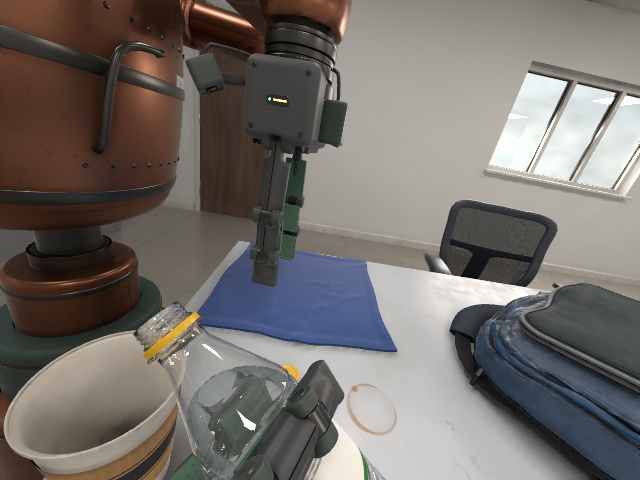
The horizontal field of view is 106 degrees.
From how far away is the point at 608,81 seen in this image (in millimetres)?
2557

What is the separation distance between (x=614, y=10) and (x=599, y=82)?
60.3cm

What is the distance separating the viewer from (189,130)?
2.656 meters

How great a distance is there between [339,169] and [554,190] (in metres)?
2.615

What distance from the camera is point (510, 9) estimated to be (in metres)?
2.280

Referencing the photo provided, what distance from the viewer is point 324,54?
0.197 meters

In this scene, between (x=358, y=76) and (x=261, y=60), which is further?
(x=358, y=76)

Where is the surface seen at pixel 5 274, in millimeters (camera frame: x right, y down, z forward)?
(-567, 62, 435)

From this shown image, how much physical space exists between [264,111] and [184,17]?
0.536 m

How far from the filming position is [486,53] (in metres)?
2.407

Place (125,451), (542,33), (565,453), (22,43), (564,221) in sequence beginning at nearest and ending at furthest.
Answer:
(125,451) → (22,43) → (565,453) → (542,33) → (564,221)

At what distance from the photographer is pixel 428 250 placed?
3.189 metres

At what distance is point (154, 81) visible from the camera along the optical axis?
0.375 m

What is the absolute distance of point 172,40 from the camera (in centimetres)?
40.2

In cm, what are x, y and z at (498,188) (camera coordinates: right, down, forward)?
(214.7, -61.9, 290.4)

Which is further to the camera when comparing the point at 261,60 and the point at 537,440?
the point at 537,440

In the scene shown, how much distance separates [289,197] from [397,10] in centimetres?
299.8

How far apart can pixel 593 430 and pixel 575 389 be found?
0.121 feet

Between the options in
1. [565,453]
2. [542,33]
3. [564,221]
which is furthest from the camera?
[564,221]

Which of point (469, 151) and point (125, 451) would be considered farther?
point (469, 151)

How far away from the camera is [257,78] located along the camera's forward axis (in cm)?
18.4

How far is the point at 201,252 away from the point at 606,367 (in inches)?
88.25

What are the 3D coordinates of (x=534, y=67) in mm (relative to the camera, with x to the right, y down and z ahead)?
(2241, -1802, 2523)
